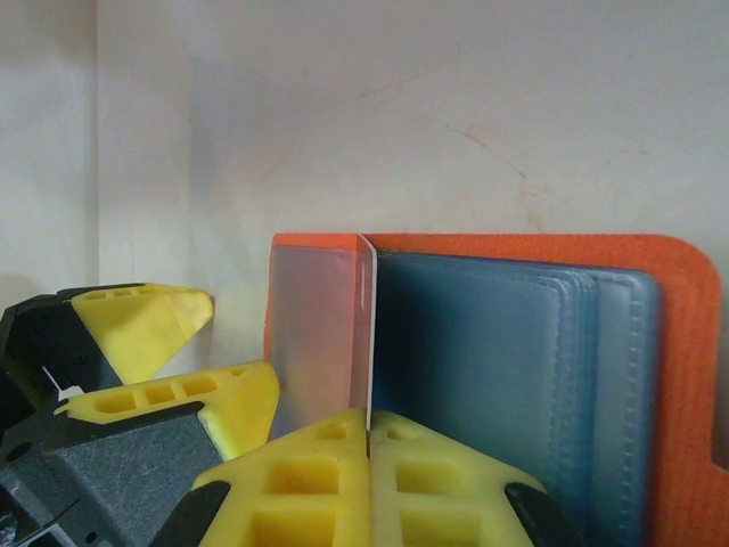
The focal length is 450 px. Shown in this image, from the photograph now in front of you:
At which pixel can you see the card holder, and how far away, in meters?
(501, 376), 0.081 meters

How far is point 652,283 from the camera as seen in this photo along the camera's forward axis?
0.06 metres

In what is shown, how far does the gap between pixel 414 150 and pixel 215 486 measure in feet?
0.29

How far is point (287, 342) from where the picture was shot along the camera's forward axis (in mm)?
165

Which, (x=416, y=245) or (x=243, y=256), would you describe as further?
(x=243, y=256)

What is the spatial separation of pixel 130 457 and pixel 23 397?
0.07 metres

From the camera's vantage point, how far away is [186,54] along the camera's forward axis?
269 millimetres

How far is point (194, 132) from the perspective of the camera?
0.844ft

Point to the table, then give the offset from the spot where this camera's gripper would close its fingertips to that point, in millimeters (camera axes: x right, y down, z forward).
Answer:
(456, 137), offset (21, -66, 12)

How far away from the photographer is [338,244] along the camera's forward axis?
0.14m

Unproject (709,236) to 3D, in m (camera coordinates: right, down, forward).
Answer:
(0.053, -0.006, 0.067)

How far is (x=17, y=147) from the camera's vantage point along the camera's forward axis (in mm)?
535

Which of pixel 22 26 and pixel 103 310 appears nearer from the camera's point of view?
pixel 103 310

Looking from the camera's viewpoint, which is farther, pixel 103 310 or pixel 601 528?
pixel 103 310

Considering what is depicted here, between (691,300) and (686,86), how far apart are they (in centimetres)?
3.4

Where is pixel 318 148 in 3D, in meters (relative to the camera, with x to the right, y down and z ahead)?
(-0.015, -0.043, 0.153)

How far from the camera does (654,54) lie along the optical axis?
0.238 ft

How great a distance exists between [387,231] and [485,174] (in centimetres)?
3.5

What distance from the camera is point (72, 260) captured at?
0.58 metres
